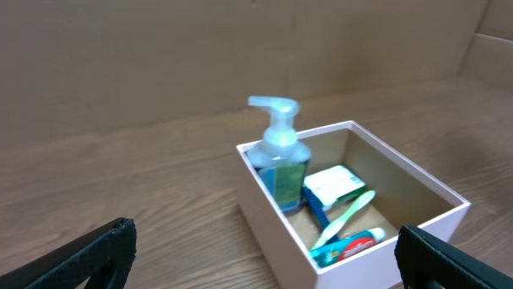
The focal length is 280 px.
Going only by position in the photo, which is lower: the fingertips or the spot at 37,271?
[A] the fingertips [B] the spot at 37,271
B
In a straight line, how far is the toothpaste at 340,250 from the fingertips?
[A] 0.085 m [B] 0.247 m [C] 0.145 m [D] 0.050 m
B
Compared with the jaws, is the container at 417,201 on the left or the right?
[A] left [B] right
B
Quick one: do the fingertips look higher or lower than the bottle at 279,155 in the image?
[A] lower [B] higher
A
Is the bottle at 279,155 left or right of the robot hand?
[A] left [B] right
B
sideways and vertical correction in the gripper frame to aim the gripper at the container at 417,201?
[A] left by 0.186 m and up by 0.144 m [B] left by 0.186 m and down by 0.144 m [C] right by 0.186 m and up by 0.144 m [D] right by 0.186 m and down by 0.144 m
D
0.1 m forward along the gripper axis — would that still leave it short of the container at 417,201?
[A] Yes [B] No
A
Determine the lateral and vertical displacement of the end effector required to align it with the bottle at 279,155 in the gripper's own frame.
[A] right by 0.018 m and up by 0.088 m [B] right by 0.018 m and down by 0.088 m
B
